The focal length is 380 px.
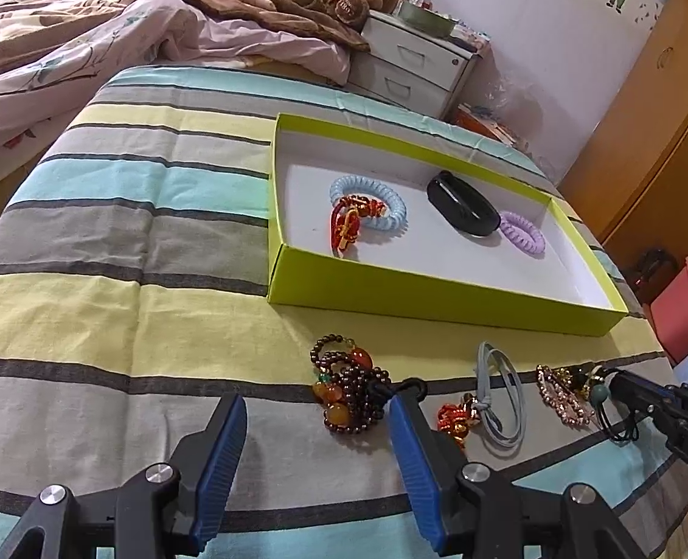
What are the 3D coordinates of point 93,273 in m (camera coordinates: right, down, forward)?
(-0.111, -0.004, 0.139)

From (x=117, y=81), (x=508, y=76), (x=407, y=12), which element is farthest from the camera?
(x=508, y=76)

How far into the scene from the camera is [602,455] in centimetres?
17.4

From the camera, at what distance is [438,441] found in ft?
0.288

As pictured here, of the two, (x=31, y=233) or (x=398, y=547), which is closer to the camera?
(x=398, y=547)

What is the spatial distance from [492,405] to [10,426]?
21.6 centimetres

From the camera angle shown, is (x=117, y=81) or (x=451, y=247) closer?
(x=451, y=247)

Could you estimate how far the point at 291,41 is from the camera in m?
0.908

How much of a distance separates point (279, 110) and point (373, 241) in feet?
0.618

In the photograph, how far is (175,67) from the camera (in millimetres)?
331

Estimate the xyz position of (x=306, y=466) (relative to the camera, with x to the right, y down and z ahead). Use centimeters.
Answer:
(-1.3, 6.8, 12.4)

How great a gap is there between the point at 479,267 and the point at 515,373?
0.277ft

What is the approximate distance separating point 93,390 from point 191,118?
240mm

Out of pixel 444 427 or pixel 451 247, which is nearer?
pixel 444 427

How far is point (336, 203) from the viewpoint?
223 millimetres

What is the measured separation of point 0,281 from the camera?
0.381 ft

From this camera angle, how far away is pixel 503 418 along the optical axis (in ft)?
0.563

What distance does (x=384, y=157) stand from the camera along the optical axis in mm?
286

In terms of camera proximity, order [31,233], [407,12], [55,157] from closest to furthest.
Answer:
1. [31,233]
2. [55,157]
3. [407,12]

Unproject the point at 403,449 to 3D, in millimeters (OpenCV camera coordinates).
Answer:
(17, 47, 97)

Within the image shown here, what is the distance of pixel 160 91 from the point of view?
0.959 ft

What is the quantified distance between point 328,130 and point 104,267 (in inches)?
7.32

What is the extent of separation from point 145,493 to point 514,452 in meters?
0.166
